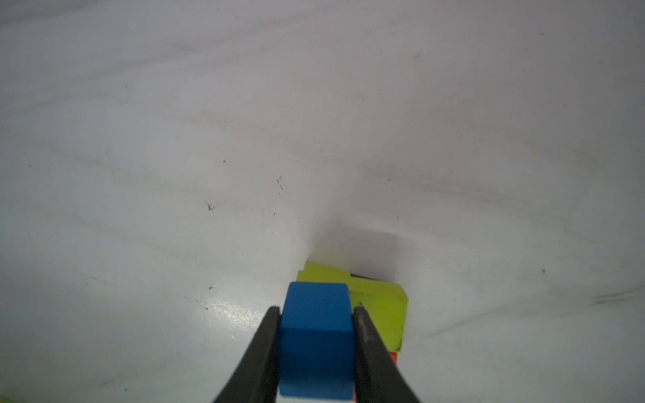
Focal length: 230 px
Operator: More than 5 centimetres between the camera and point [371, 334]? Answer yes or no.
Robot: yes
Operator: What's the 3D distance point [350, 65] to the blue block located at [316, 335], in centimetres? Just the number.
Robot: 13.5
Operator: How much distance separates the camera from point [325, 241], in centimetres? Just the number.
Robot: 14.7
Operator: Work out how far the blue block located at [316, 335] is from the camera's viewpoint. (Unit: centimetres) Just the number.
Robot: 8.3
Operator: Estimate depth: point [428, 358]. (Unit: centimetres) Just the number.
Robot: 15.0
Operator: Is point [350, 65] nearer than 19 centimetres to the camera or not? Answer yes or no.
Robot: yes
